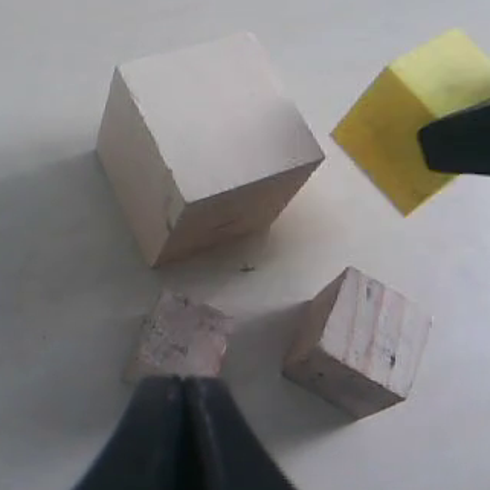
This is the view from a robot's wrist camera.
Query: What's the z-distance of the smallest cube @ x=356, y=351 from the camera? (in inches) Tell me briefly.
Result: The depth of the smallest cube @ x=356, y=351 is 14.1 in.
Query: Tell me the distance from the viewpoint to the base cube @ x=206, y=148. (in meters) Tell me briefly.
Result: Looking through the camera, the base cube @ x=206, y=148 is about 0.353 m away.
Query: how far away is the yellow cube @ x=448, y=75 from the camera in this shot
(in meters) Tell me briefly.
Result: In camera coordinates, the yellow cube @ x=448, y=75 has a depth of 0.338 m.
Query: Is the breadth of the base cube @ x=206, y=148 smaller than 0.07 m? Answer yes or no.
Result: no
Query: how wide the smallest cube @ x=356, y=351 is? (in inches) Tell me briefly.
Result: Edge to edge, the smallest cube @ x=356, y=351 spans 2.6 in.
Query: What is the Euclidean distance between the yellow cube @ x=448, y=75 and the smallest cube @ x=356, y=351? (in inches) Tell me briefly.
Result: The distance of the yellow cube @ x=448, y=75 from the smallest cube @ x=356, y=351 is about 5.3 in.
